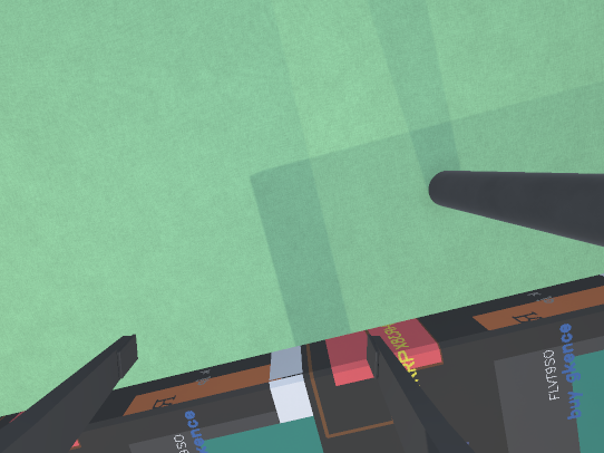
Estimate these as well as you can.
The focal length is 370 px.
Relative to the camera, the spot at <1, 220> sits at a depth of 93 cm.
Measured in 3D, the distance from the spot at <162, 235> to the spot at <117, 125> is 29 cm.
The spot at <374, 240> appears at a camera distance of 98 cm.
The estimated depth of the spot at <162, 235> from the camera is 96 cm.
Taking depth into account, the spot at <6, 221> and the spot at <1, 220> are 1 cm apart.
